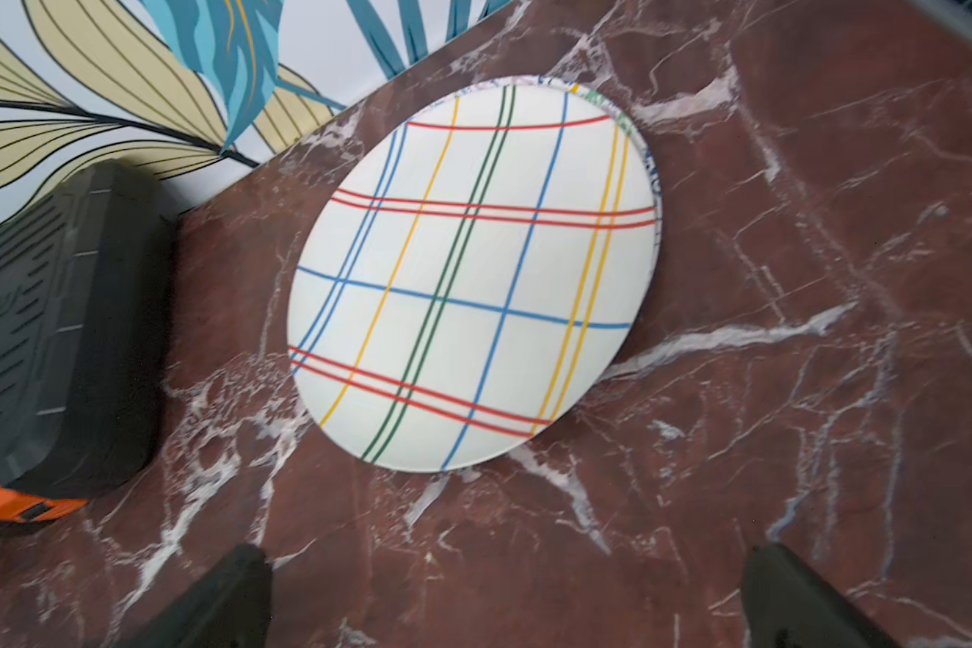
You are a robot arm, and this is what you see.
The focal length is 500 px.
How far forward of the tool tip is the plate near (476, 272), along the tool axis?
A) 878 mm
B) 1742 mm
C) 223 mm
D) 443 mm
C)
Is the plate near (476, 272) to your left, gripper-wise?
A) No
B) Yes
B)
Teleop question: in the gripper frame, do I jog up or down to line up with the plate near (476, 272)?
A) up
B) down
B)
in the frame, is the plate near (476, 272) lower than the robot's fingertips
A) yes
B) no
B)
